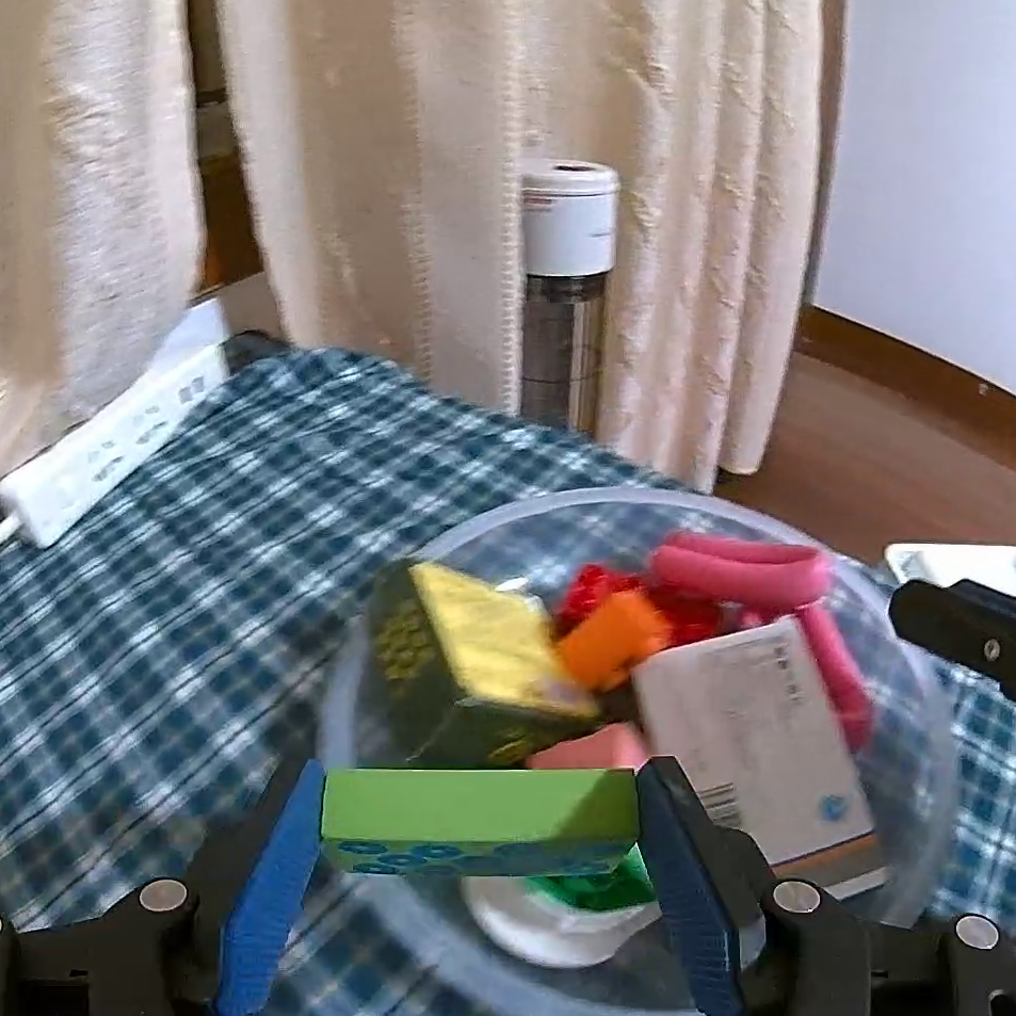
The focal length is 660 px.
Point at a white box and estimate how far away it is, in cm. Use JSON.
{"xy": [762, 725], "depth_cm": 19.7}
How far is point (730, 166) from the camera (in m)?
0.868
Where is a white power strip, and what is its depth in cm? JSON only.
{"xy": [111, 447], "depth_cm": 36.0}
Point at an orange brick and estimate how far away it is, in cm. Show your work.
Location: (613, 635)
Edges: (589, 614), (634, 668)
Apparent size = sqrt((634 - 589)^2 + (668 - 614)^2) = 70 px
True size ≈ 2.5 cm
Distance from the camera = focal length * true size / apparent size = 660 * 2.5 / 70 = 23.6 cm
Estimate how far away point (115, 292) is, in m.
0.294
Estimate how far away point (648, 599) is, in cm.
25.5
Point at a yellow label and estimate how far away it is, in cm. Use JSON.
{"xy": [463, 661], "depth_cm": 18.6}
